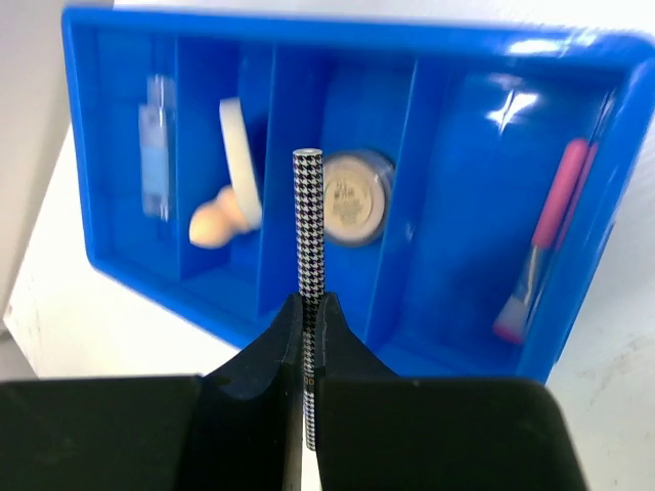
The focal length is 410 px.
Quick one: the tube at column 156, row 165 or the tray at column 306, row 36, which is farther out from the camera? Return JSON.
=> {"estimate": "tube"}
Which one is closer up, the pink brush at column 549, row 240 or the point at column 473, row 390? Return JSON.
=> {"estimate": "point at column 473, row 390"}
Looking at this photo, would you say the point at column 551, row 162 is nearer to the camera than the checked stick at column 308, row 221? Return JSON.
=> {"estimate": false}
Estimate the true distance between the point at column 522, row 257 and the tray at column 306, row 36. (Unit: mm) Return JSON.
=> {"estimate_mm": 169}
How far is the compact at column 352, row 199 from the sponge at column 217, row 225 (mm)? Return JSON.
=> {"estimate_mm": 108}
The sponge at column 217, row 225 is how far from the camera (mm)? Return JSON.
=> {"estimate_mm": 302}
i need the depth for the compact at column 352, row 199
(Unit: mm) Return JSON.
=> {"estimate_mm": 258}
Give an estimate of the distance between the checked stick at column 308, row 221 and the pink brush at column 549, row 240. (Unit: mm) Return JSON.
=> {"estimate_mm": 160}
